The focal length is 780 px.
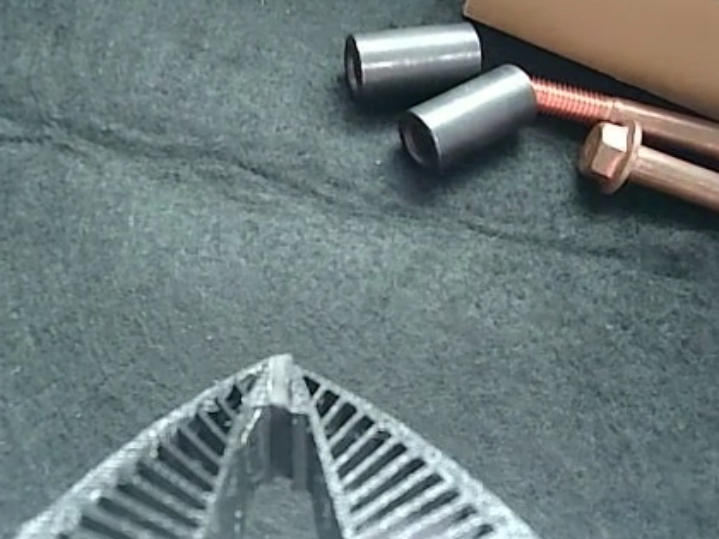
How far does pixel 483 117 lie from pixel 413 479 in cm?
12.6

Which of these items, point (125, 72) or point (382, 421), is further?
point (125, 72)

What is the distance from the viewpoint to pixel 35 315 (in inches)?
6.64

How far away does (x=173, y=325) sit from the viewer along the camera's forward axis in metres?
0.173

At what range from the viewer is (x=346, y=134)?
0.202 meters

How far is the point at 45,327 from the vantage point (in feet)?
0.552

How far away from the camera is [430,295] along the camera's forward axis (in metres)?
0.186

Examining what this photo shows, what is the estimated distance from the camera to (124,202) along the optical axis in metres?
0.183

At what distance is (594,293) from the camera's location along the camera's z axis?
19.5 cm

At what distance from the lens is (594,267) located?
0.197 metres

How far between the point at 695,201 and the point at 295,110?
109 mm

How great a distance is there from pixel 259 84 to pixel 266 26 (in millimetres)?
20

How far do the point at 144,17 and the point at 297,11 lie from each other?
1.62 inches

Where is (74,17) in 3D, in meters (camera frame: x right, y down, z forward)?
(-0.075, -0.066, 0.204)

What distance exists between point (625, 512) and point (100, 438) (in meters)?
0.115

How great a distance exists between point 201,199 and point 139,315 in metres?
0.033

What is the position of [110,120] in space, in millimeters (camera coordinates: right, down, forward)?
(-62, -37, 193)

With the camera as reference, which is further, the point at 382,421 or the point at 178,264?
the point at 178,264

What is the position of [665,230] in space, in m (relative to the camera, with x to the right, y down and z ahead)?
(0.081, -0.010, 0.206)

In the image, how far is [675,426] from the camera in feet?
0.606
